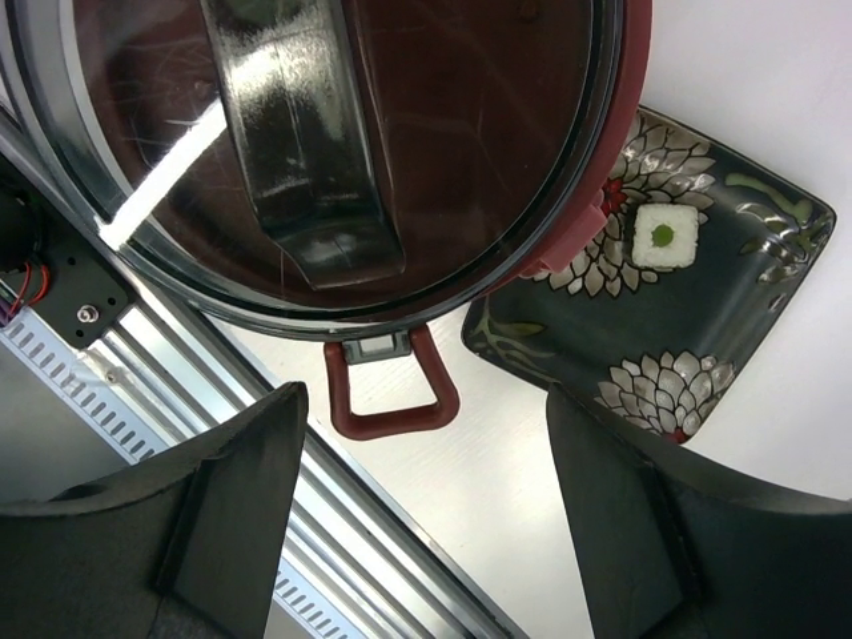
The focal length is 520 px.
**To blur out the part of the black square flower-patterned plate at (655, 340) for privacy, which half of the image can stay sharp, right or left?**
left

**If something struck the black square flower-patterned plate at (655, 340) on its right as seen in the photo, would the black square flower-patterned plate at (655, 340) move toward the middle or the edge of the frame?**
the middle

